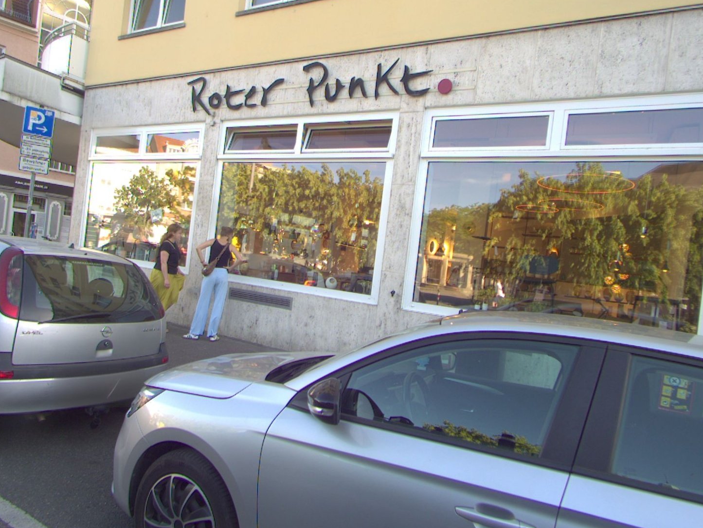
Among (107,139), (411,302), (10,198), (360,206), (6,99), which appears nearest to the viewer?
(411,302)

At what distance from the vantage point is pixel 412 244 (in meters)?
6.52

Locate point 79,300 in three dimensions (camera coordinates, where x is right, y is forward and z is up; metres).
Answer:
(-2.11, 3.57, -0.27)

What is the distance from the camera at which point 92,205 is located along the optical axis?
32.3ft

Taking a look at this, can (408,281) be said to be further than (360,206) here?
No

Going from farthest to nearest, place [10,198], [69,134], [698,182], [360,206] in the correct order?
[10,198]
[360,206]
[69,134]
[698,182]

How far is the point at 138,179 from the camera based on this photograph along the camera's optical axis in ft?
35.7

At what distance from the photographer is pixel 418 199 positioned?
6498 millimetres

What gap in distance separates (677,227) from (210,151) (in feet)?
28.0

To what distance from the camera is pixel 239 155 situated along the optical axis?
789cm

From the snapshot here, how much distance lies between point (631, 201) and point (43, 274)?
43.1 ft

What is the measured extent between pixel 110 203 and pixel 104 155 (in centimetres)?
122

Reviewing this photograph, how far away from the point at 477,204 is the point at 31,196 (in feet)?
76.2

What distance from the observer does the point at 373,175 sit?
42.1ft

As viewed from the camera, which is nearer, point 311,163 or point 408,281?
point 408,281

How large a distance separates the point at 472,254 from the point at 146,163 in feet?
24.2

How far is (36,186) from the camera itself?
23.8 m

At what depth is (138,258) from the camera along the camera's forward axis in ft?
29.7

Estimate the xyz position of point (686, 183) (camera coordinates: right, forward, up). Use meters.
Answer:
(5.79, 8.79, 1.34)

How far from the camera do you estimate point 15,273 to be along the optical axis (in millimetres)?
3100

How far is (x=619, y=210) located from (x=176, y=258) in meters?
11.1

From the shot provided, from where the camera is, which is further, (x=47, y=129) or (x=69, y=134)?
(x=69, y=134)

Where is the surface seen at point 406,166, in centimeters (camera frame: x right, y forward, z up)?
(74, 656, 127)
